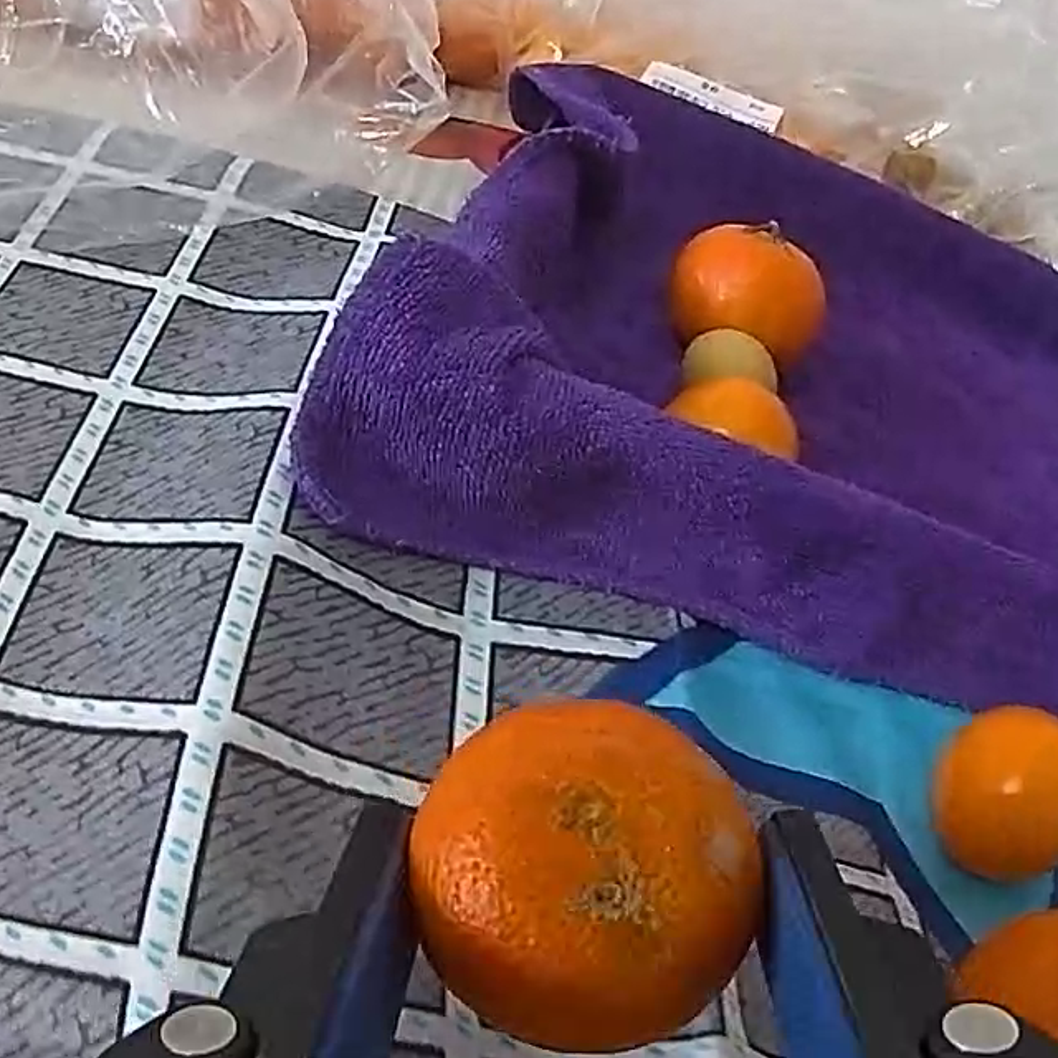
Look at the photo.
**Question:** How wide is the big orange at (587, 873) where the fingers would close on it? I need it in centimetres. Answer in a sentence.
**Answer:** It measures about 3.9 centimeters.

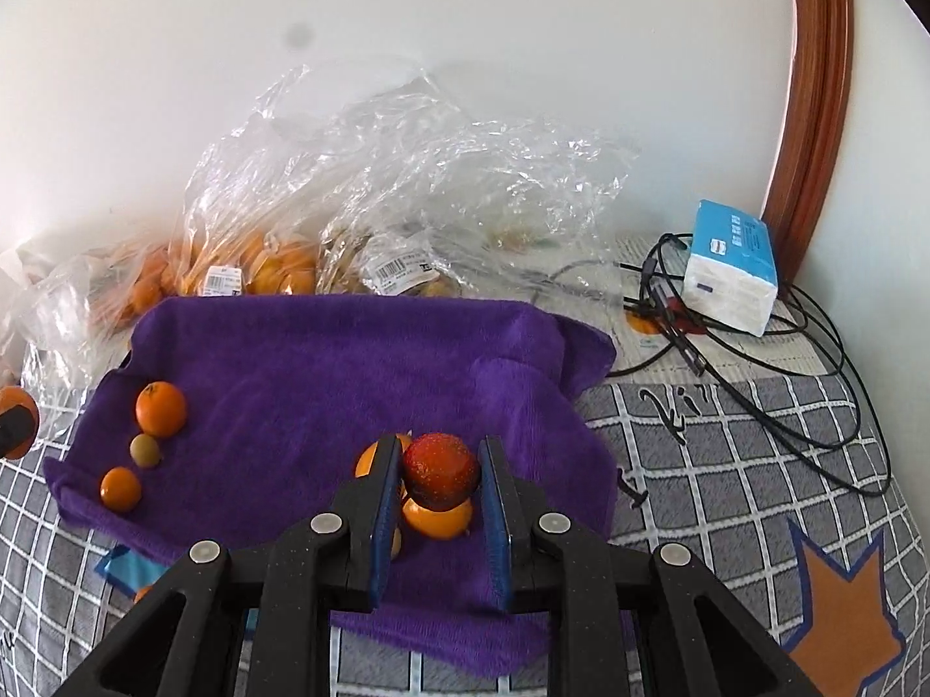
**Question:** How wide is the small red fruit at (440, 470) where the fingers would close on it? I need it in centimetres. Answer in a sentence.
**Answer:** It measures about 2.1 centimeters.

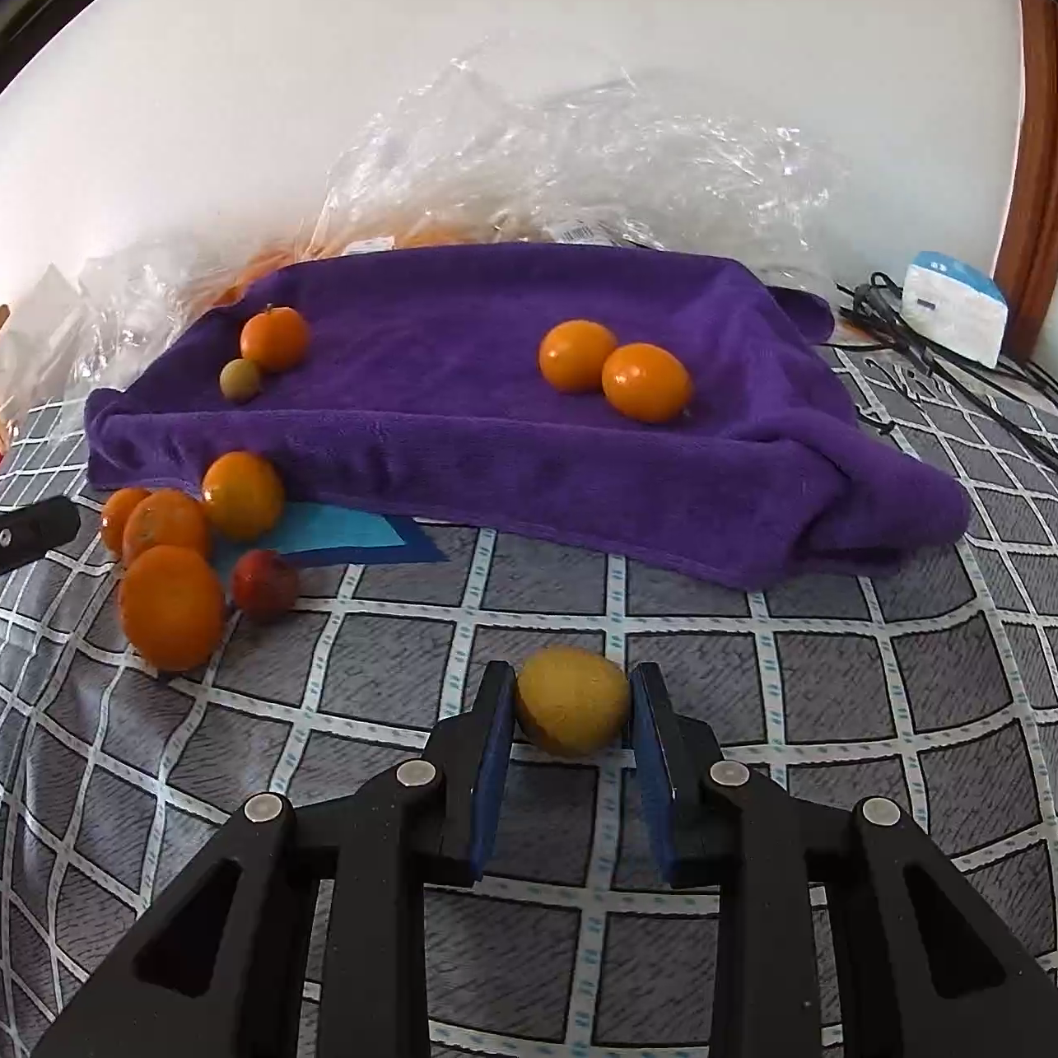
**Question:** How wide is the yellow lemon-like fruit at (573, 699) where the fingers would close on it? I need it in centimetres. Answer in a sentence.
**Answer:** It measures about 2.4 centimeters.

